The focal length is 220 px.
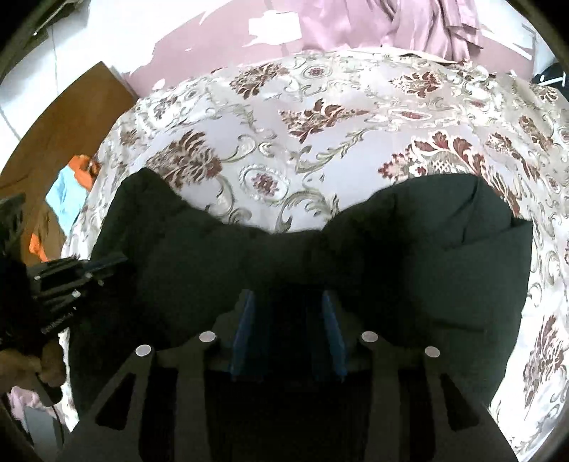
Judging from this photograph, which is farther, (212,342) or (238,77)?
(238,77)

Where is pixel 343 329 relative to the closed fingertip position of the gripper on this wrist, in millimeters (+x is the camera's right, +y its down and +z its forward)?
(22, 0, -48)

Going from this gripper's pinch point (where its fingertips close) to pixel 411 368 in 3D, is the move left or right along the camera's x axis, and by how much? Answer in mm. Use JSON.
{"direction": "right", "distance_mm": 43}

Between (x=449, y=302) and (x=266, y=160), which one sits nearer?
(x=449, y=302)

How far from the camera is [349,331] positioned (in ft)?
0.27

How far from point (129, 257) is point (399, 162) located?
0.933 feet

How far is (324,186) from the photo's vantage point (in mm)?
255

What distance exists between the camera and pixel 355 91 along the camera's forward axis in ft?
1.30

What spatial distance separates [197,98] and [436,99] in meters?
0.68

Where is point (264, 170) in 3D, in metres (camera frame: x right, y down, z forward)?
(-0.033, -0.107, 0.323)

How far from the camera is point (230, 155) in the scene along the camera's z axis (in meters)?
0.33

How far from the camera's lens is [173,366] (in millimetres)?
60

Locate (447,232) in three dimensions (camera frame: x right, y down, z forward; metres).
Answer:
(0.110, -0.005, 0.119)

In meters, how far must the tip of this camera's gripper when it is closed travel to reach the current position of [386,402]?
0.09

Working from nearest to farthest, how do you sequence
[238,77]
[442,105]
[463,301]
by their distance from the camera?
[463,301] < [442,105] < [238,77]

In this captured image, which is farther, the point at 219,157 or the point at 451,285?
the point at 219,157

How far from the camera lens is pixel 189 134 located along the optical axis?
14.24 inches

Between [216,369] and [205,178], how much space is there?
306mm

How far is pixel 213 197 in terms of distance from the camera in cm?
30.7

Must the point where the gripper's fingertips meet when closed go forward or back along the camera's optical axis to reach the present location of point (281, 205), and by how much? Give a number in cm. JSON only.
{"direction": "forward", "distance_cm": 17.3}

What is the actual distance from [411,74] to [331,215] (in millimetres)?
522

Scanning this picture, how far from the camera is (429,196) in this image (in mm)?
130

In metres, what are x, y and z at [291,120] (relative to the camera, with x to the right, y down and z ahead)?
(0.011, -0.241, 0.394)

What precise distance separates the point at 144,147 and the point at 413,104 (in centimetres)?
80.1

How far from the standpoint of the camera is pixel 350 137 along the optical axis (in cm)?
26.5

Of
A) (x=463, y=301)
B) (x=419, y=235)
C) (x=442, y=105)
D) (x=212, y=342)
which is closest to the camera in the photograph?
(x=212, y=342)
